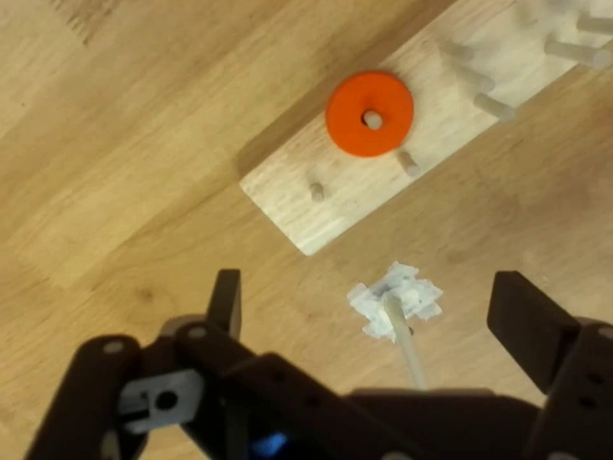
- true width of the orange disc: 4 centimetres.
- the thin stick near 393,307-the pale wooden board near 503,27 closer to camera: The pale wooden board.
- distance from camera to the orange disc: 20 centimetres.
